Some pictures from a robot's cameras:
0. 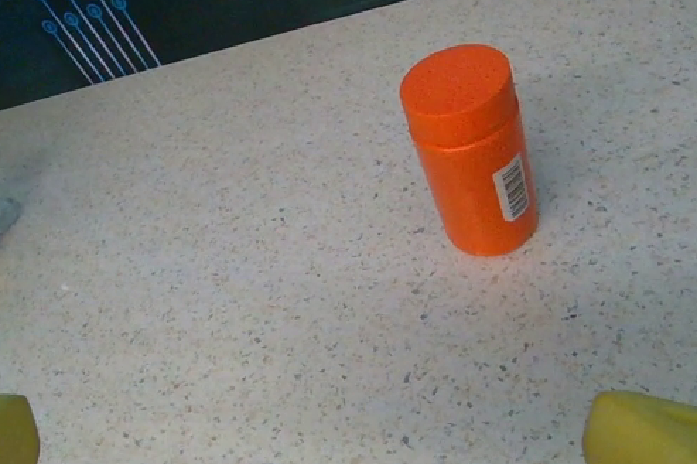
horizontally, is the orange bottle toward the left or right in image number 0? right
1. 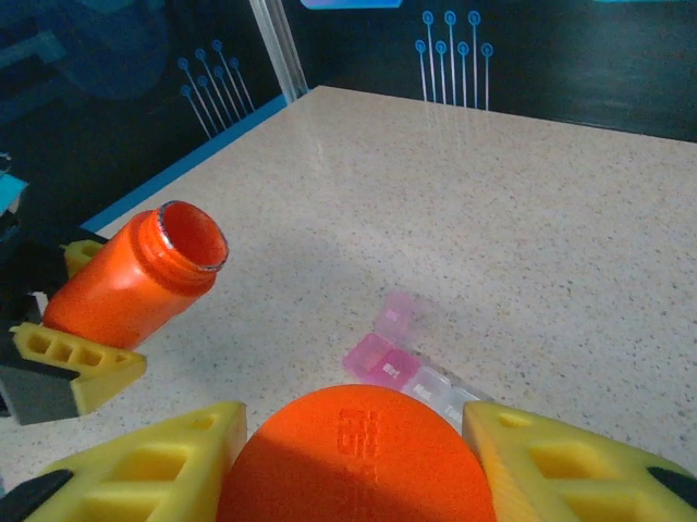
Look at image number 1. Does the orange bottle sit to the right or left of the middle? left
